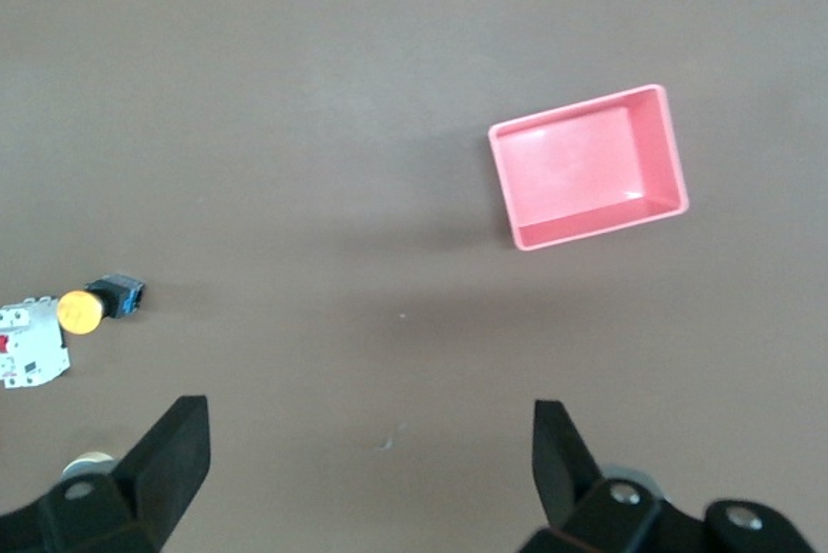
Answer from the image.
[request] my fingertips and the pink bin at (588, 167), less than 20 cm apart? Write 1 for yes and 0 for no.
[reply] 0
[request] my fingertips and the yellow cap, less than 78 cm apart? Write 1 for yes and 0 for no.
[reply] 1
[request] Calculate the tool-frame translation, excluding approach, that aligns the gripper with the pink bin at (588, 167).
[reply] right by 17.9 cm / up by 6.0 cm
